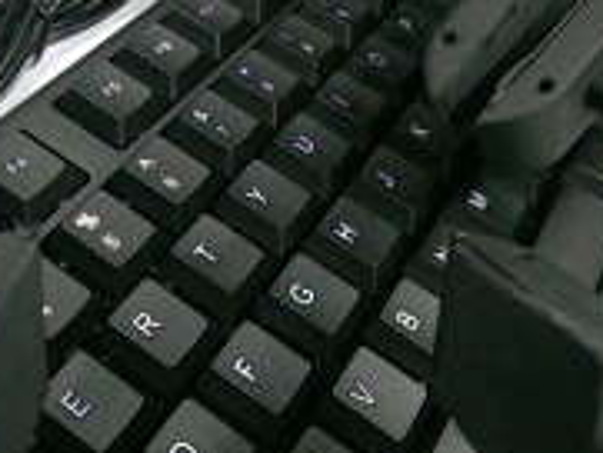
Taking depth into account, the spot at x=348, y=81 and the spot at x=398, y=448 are 3.5 inches apart.
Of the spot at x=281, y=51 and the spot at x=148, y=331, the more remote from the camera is the spot at x=281, y=51.
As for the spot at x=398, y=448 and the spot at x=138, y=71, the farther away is the spot at x=138, y=71.
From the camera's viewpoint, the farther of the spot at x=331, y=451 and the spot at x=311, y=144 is the spot at x=311, y=144.
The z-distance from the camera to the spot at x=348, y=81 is 7.0 inches.
